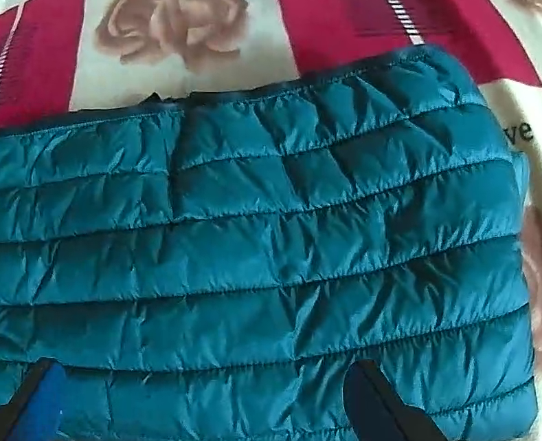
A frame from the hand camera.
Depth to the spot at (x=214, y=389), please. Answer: About 213mm.
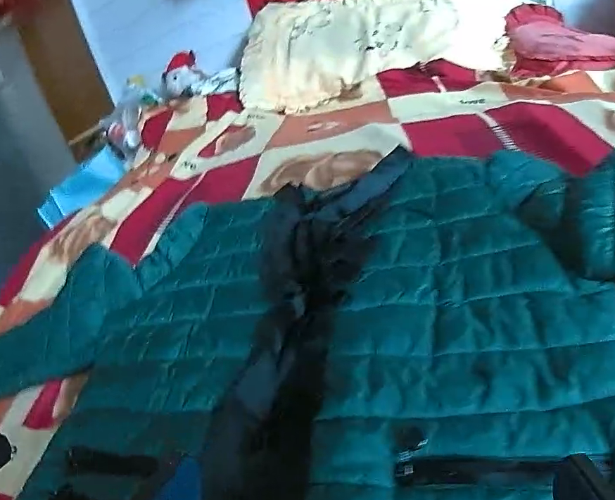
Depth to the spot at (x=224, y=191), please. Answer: About 689mm.
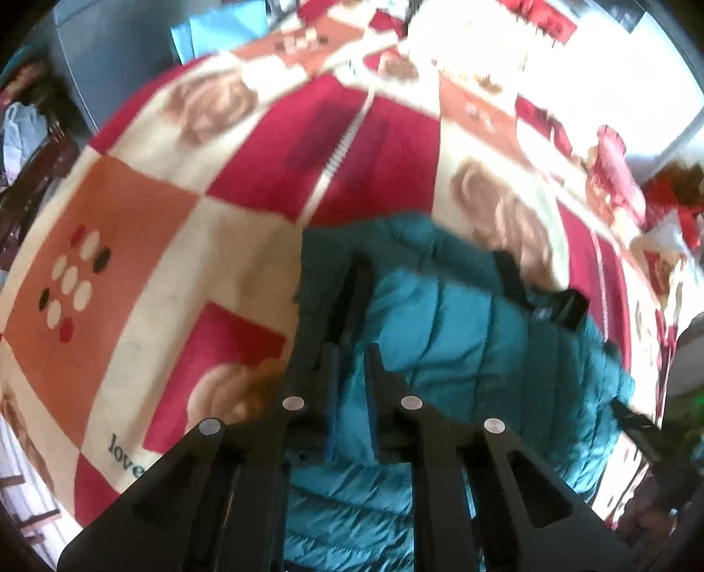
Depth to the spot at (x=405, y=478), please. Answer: About 174mm.
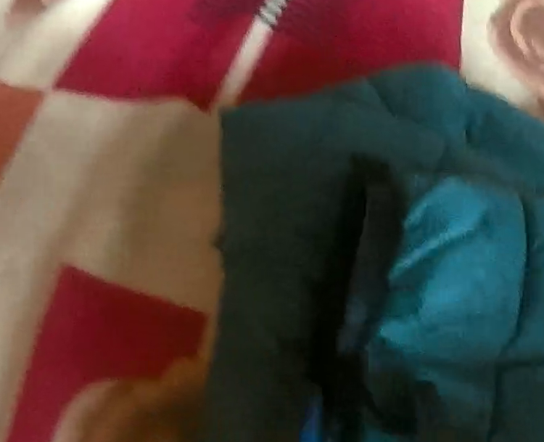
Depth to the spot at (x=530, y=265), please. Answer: About 128mm.
